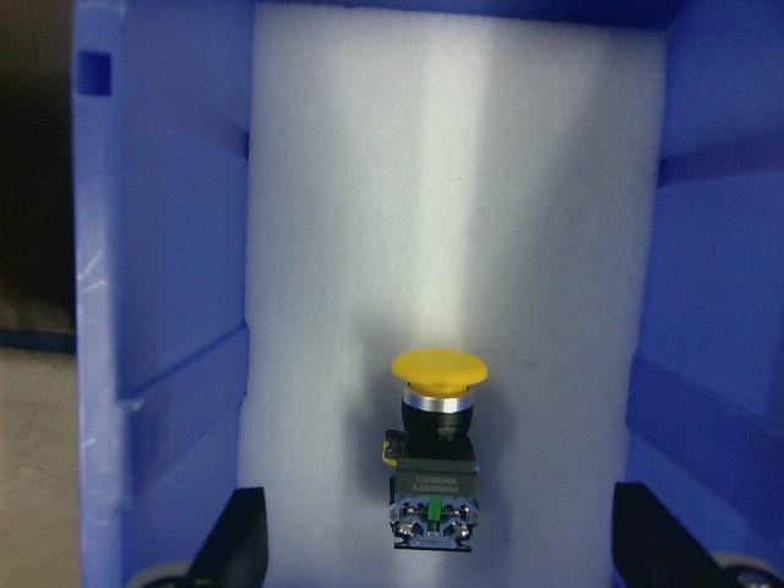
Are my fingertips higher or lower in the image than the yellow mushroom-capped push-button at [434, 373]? lower
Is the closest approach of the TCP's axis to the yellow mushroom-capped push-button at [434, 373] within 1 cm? no
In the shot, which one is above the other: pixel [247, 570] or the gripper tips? the gripper tips
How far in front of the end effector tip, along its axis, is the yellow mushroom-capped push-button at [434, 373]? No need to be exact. around 3 in
